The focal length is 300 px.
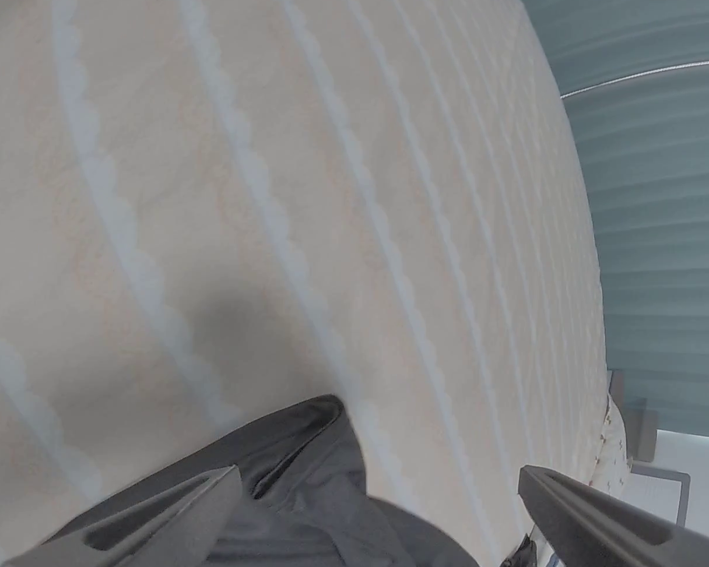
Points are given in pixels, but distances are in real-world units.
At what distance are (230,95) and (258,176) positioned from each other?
53 millimetres

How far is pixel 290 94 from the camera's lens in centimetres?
18.3

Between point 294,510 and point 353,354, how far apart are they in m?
0.106

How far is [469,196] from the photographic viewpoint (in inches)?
11.98

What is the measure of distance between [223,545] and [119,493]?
0.211 ft

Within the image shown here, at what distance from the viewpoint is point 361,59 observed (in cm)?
22.5

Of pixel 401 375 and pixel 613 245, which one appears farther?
pixel 613 245

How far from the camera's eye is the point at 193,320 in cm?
14.0

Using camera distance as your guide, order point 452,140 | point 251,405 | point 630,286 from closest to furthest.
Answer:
point 251,405 < point 452,140 < point 630,286

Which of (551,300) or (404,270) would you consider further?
(551,300)

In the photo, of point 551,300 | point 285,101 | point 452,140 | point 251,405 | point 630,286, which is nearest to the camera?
point 251,405

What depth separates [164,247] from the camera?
13.4 cm

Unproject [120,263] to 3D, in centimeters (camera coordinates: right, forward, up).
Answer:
(-10.8, 12.1, 1.2)

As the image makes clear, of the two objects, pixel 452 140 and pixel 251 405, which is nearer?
pixel 251 405

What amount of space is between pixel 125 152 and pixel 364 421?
0.697ft

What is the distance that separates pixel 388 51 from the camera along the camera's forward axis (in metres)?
0.247

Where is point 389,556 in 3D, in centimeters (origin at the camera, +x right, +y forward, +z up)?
(2.5, 18.7, -22.4)

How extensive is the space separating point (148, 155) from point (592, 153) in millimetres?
1440

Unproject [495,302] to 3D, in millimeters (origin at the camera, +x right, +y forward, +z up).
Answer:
(161, 324, -19)

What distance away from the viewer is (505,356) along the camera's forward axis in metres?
0.332

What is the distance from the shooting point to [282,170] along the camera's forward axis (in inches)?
6.95

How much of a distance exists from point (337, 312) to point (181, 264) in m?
0.096

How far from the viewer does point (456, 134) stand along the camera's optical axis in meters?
0.302
